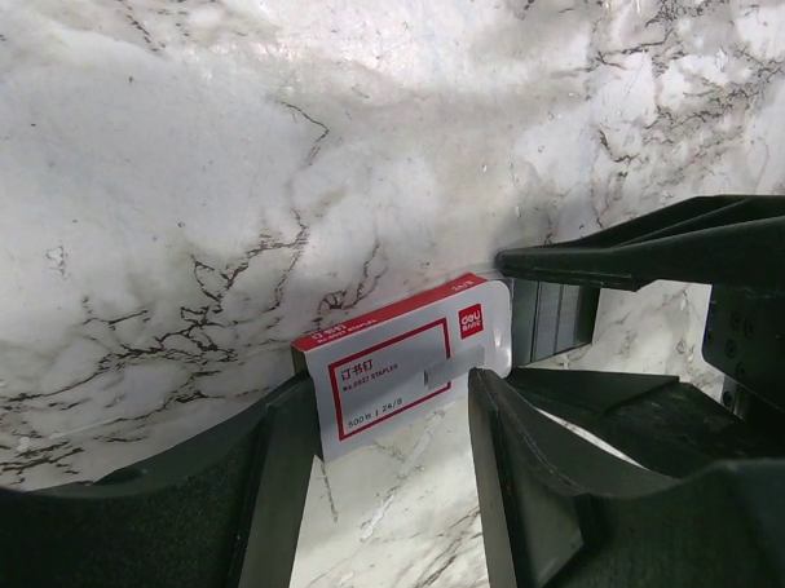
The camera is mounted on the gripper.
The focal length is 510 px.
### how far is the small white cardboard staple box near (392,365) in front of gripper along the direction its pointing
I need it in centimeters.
0.6cm

